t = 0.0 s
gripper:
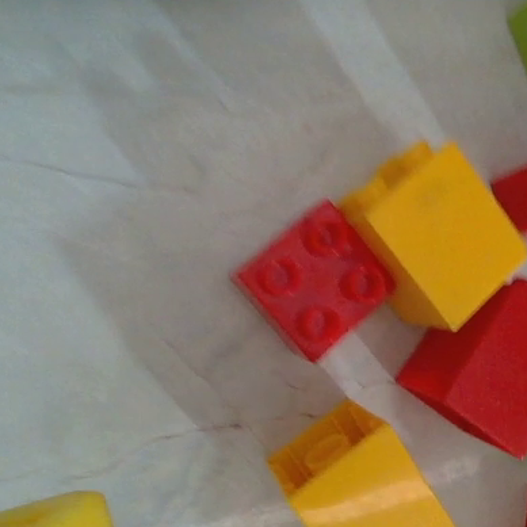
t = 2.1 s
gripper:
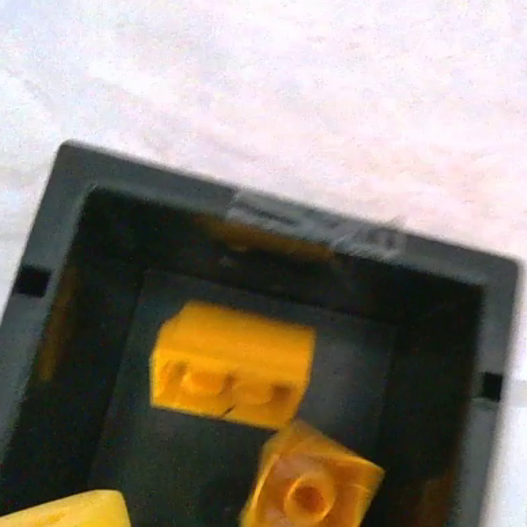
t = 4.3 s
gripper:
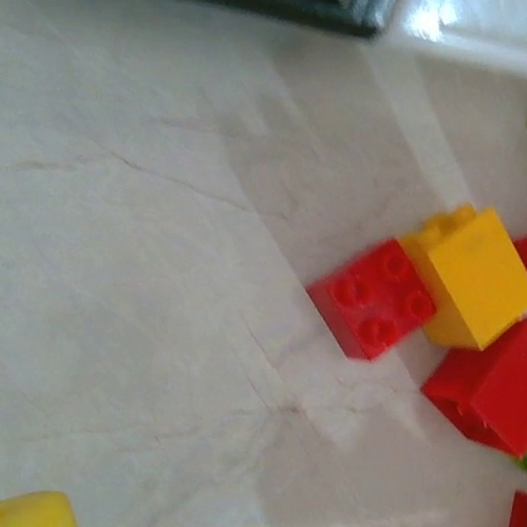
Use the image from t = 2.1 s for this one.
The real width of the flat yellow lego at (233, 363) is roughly 1.9in.
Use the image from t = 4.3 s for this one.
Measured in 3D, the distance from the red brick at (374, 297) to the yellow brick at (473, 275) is 1.4in.
